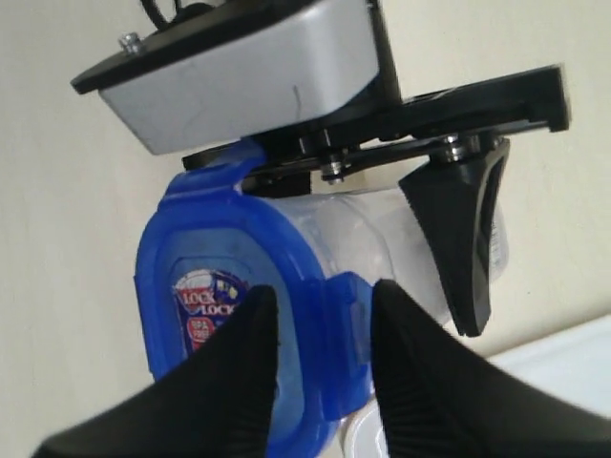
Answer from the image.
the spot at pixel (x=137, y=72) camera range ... 11.0 cm
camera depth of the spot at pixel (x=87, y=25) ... 27.0 cm
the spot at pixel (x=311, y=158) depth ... 14.8 cm
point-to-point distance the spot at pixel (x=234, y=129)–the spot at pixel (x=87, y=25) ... 20.7 cm
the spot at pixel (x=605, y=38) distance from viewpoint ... 27.0 cm
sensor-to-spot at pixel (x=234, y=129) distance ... 11.5 cm
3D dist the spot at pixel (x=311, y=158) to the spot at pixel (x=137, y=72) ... 5.8 cm
